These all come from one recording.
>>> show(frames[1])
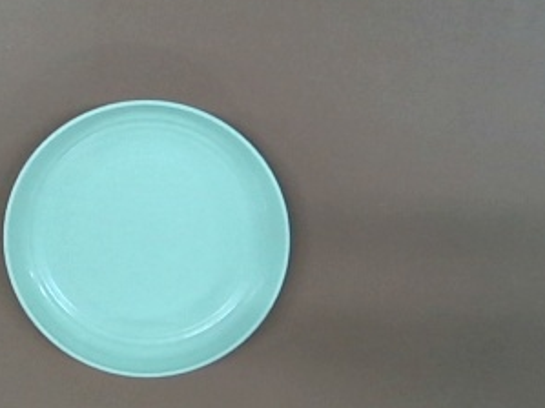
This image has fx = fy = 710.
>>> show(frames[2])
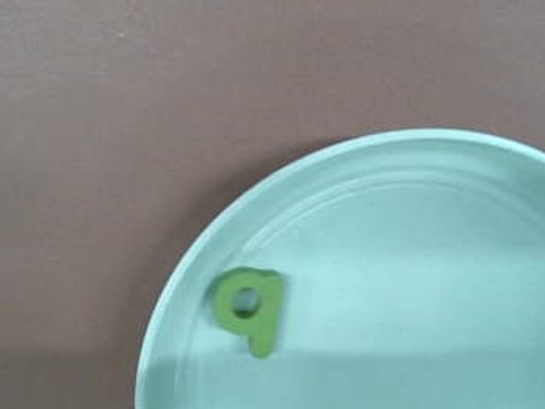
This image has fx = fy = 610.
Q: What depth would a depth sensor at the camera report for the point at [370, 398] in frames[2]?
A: 9.3 inches, roughly.
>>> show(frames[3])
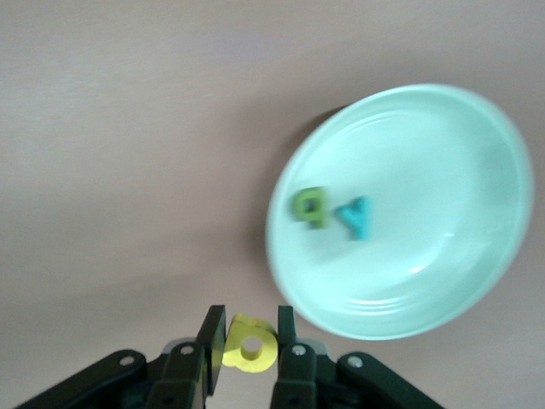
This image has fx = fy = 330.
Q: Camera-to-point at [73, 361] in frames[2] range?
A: 9.2 inches.
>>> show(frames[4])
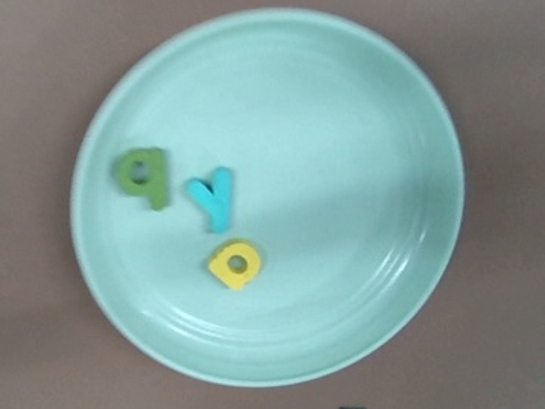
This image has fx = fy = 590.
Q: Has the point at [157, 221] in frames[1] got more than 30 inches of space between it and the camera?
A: No.
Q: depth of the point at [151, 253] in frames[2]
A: Close to 9.0 inches.
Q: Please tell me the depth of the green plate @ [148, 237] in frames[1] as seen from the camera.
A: Roughly 19.9 inches from the viewpoint.
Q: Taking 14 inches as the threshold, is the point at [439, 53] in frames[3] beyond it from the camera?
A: No.
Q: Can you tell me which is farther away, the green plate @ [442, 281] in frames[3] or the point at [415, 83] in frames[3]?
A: The green plate @ [442, 281] in frames[3] is farther.
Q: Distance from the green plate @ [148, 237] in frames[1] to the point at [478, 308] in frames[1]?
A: That's roughly 9.9 inches.
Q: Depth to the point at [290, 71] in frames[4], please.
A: The point at [290, 71] in frames[4] sits about 11.7 inches away.
